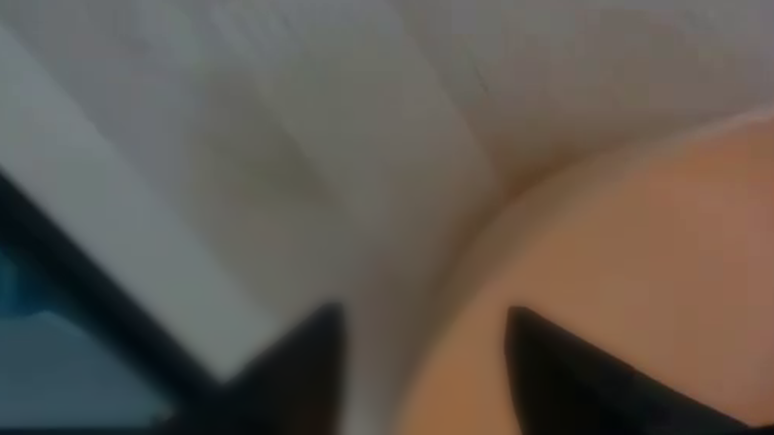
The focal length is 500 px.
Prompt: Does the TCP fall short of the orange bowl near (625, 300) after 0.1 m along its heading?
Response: No

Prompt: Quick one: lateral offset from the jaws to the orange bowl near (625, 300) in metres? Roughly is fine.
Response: 0.08 m right

